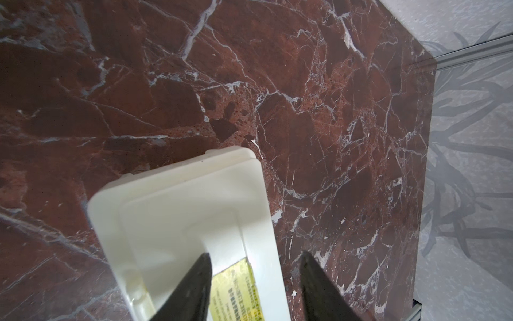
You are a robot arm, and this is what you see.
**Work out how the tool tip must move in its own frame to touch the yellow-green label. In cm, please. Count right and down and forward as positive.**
[-1.3, 2.8, -0.1]

